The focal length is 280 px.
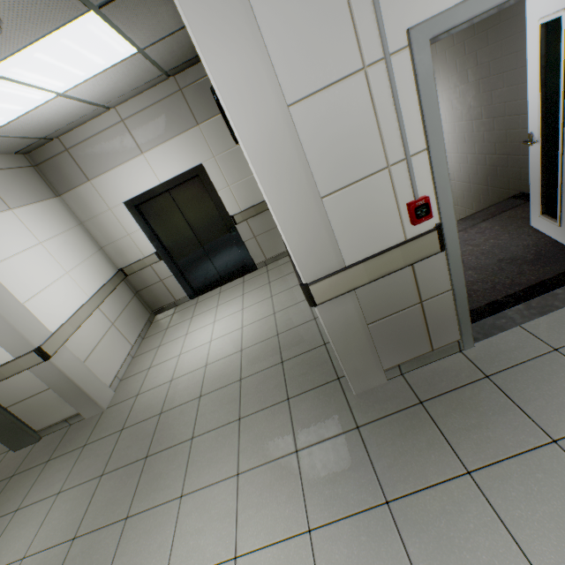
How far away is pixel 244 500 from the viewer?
202 centimetres

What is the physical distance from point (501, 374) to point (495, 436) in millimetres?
479

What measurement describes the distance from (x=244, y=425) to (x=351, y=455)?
3.33 ft

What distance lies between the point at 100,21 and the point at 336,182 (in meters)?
2.37

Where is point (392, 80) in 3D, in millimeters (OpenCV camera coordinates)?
(554, -1017, 1425)

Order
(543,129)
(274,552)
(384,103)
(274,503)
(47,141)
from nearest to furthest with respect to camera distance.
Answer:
(384,103) → (274,552) → (274,503) → (543,129) → (47,141)

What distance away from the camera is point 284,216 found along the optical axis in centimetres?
165

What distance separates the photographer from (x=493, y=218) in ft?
12.0

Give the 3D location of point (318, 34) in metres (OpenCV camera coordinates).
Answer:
(0.17, -1.17, 1.33)

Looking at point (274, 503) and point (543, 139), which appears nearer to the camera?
point (274, 503)

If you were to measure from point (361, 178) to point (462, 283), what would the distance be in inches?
42.5

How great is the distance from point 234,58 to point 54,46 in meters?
2.03

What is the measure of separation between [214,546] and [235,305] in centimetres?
312

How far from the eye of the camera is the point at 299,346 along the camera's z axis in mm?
3152

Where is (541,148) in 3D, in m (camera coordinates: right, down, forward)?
(2.45, -1.26, 2.67)

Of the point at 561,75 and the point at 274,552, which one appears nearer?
the point at 274,552

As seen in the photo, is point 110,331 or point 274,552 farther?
point 110,331

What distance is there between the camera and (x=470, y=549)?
1.38m

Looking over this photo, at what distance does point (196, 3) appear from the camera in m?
1.22

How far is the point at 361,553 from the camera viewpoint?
1.53 meters

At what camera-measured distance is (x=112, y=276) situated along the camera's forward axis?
4.93 m

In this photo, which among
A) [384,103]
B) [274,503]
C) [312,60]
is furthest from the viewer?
[274,503]

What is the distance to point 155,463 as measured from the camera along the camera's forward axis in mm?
2627
